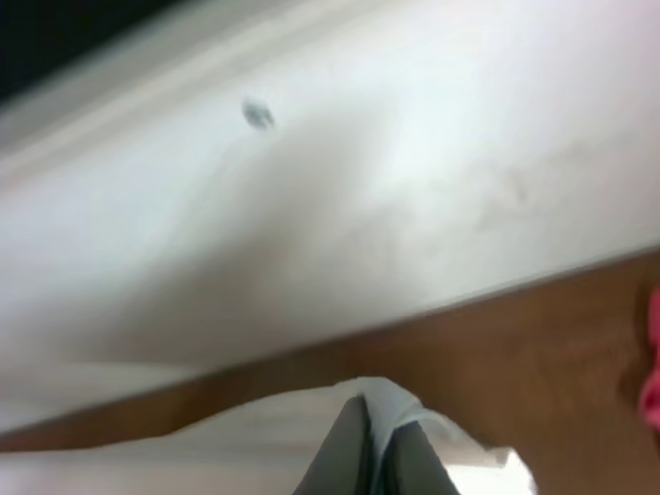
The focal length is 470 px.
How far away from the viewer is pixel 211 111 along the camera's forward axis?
0.328 meters

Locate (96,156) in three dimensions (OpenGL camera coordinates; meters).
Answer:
(-0.169, 0.066, -0.357)

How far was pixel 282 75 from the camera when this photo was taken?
1.003 ft

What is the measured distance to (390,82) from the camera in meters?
0.311

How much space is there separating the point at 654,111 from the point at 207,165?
0.347m

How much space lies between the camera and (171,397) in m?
0.663

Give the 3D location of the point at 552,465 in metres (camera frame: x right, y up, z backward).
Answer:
(0.204, -0.201, -0.409)

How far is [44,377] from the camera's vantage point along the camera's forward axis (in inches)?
26.45

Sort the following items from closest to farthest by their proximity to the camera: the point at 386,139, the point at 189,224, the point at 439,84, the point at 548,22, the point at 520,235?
the point at 548,22, the point at 439,84, the point at 386,139, the point at 189,224, the point at 520,235

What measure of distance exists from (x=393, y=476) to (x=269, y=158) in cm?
32.1

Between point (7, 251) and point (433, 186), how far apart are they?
15.03 inches

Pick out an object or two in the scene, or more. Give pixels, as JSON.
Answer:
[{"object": "white T-shirt", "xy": [207, 455]}]

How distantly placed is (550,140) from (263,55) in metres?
0.228

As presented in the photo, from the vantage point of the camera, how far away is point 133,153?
0.356m

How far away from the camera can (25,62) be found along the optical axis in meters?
0.320

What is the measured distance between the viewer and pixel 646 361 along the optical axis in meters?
0.413

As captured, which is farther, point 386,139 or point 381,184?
point 381,184

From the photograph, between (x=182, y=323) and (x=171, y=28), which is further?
(x=182, y=323)
